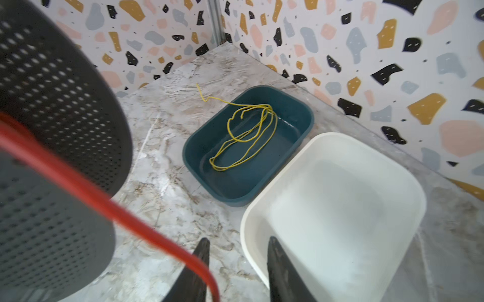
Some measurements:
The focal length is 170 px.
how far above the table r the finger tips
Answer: approximately 20.8 cm
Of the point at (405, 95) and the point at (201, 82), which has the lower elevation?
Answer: the point at (201, 82)
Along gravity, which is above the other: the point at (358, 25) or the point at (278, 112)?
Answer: the point at (358, 25)
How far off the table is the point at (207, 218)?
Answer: approximately 0.0 cm
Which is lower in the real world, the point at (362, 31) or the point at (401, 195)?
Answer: the point at (401, 195)
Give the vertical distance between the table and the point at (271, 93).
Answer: approximately 5.8 cm
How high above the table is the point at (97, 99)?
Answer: approximately 25.5 cm
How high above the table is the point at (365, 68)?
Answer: approximately 8.9 cm
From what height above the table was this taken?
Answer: approximately 31.3 cm
